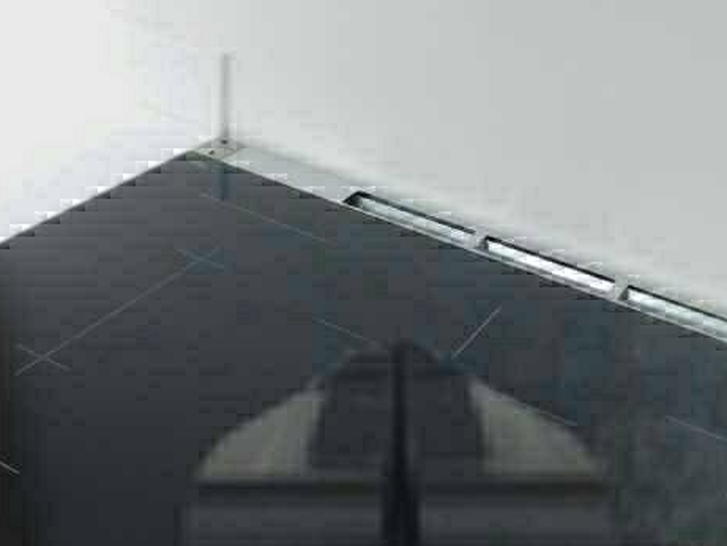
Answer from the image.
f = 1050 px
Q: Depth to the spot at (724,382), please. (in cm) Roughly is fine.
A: Roughly 80 cm from the viewpoint.
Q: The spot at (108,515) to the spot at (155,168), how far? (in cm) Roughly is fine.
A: Close to 46 cm.
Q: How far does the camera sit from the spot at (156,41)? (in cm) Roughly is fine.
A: It's about 107 cm away.
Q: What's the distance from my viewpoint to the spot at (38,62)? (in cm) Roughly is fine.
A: Estimated at 116 cm.
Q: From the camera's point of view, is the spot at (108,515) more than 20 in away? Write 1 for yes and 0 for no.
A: 1
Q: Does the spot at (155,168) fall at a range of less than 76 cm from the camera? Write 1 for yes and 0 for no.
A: 0
